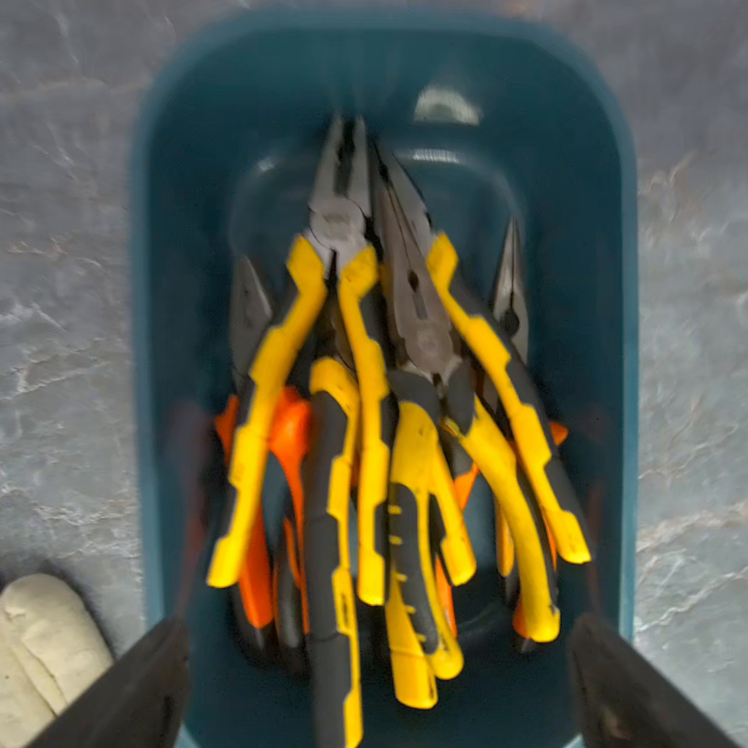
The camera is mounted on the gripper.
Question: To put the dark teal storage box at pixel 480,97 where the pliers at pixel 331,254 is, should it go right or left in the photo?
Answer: Left.

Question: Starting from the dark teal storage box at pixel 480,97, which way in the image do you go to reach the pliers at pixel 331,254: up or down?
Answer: Down.

